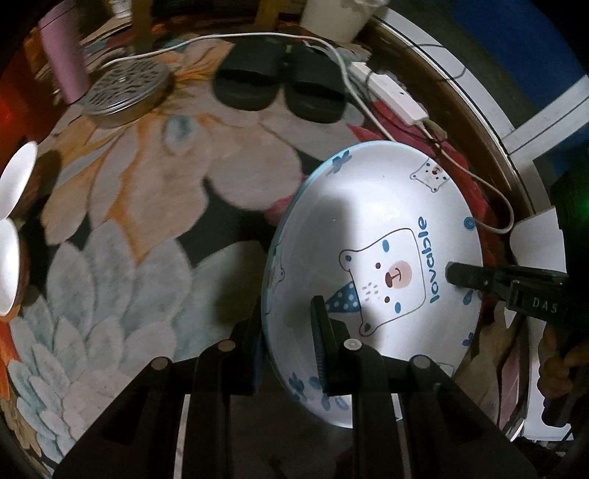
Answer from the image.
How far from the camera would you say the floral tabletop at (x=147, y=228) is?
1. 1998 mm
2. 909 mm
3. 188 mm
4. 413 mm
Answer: 3
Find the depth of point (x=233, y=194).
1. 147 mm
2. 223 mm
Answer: 2
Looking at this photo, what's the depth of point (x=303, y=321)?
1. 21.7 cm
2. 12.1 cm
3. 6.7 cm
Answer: 2
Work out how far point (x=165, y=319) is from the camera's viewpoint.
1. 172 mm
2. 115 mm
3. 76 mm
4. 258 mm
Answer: 1
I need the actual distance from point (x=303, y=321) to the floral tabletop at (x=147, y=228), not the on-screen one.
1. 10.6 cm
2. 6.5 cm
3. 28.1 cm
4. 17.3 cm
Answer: 4
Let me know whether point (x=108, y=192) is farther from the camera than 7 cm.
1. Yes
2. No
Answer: 1
